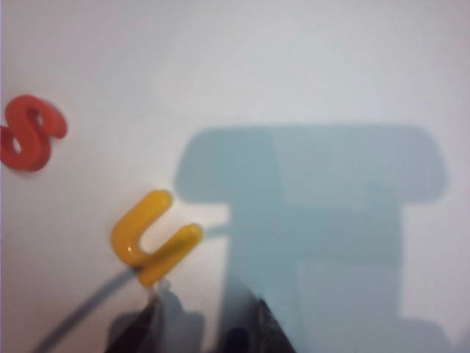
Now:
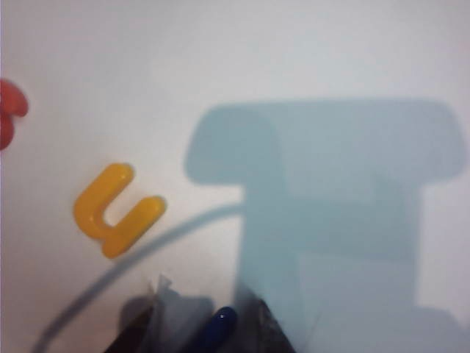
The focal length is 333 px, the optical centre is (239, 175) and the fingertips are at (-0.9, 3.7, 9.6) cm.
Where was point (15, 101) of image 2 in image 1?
[55, 123]
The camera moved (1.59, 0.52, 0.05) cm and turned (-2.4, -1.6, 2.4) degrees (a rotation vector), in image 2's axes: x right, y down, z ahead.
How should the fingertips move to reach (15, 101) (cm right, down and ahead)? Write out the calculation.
In image 1: (55, 123)
Lens distortion: small
With the camera's turn undone = (55, 123) rotated by (2.4, 1.6, -2.4) degrees = (63, 117)
Parallax in x = 63 - 15 = 48 px
Pixels from centre = 63 - 239 = -176 px
Depth = (focal length * move right - pixels from centre * move ahead) / parallax = (333 * 1.59 - (-176) * 0.05) / 48 = (529.47 - (-8.8)) / 48 = 538.27 / 48 = 11.2 cm
Right of the camera = (x - centre x) * depth / focal length = (15 - 239) * 11.2 / 333 = -7.5 cm
Down from the camera = (y - centre y) * depth / focal length = (101 - 175) * 11.2 / 333 = -2.5 cm
Offset = (right, down, depth) - fingertips = (-7.5, -2.5, 11.2) - (-0.9, 3.7, 9.6) = (-6.6, -6.2, 1.6) cm
Is that point where the fingertips would close? no
